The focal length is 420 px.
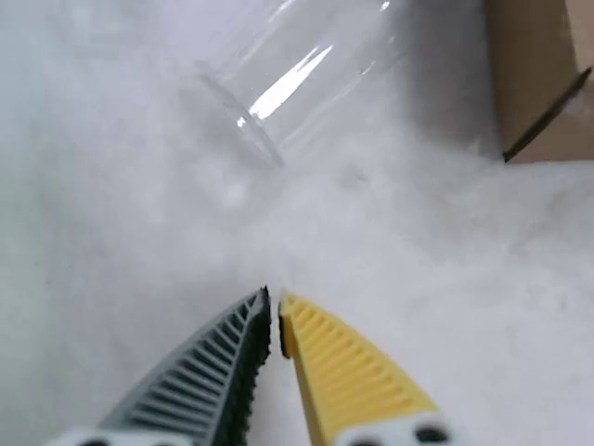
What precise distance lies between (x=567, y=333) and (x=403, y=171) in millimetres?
77

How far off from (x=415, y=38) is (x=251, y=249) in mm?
101

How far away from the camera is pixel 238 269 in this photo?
160 millimetres

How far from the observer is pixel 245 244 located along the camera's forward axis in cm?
16.1

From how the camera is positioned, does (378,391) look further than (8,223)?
No

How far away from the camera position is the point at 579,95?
0.11m

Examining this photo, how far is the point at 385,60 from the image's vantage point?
16.4 centimetres

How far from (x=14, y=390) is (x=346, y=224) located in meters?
0.15

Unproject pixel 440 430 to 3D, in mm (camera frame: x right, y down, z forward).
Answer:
(25, 35, 72)

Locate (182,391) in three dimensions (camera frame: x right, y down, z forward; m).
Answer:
(-0.024, 0.034, 0.087)

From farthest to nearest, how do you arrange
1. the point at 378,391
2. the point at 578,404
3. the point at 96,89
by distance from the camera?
the point at 96,89, the point at 578,404, the point at 378,391

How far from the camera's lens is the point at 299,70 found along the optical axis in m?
0.17

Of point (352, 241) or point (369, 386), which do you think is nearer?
point (369, 386)

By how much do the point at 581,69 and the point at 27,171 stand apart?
7.93 inches

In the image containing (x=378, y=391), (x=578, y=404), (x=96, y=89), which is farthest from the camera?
(x=96, y=89)

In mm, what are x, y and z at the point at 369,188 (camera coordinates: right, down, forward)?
(27, -14, 157)

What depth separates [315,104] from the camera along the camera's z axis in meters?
0.17

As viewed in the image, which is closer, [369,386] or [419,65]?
[369,386]

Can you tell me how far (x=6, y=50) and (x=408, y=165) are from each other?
0.18m

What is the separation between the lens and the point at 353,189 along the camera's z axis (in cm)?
15.8

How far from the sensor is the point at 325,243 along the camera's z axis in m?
0.16

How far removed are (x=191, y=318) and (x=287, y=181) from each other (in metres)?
0.06

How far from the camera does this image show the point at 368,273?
152mm
